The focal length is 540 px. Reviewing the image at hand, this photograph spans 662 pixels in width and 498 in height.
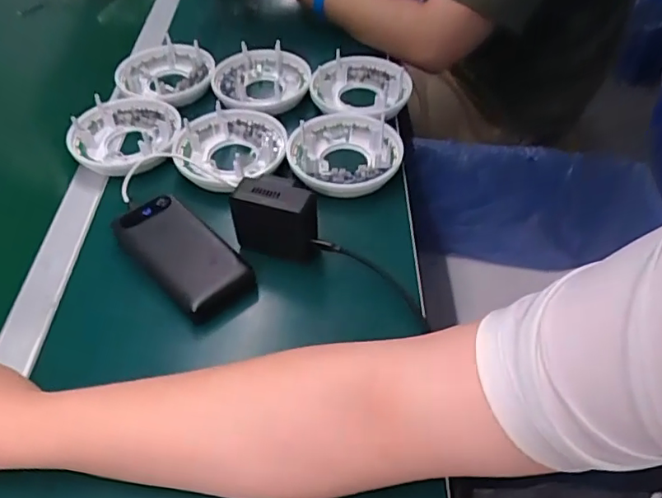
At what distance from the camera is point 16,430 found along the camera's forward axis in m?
0.378

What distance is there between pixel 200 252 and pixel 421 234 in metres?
0.533

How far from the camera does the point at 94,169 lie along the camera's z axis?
62.3 centimetres

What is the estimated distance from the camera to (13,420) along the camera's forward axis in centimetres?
37.9

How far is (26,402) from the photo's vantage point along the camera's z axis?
38.8cm

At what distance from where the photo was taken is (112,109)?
26.47 inches

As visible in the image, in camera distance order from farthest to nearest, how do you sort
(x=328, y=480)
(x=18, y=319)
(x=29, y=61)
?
(x=29, y=61), (x=18, y=319), (x=328, y=480)

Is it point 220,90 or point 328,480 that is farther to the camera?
point 220,90

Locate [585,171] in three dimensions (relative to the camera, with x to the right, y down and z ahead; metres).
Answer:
(0.401, -0.123, 0.849)

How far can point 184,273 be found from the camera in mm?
493

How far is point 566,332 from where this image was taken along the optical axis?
0.279 m

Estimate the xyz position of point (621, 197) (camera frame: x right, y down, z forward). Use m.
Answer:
(0.480, -0.085, 0.891)

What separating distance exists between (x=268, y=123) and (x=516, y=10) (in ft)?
1.251

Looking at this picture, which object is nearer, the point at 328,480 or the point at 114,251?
the point at 328,480

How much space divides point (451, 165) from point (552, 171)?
16.1 centimetres

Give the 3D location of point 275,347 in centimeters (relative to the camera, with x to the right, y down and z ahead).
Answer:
(-5.6, 9.8, 53.9)

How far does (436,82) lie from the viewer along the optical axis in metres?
0.792

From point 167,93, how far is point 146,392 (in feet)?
1.412

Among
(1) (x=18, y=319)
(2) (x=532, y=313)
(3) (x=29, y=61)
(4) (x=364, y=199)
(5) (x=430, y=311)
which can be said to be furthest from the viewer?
(5) (x=430, y=311)

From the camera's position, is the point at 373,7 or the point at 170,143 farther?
the point at 373,7

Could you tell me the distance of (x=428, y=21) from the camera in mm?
720

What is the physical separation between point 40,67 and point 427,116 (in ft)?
2.583

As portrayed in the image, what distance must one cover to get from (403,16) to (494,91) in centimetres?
19.9
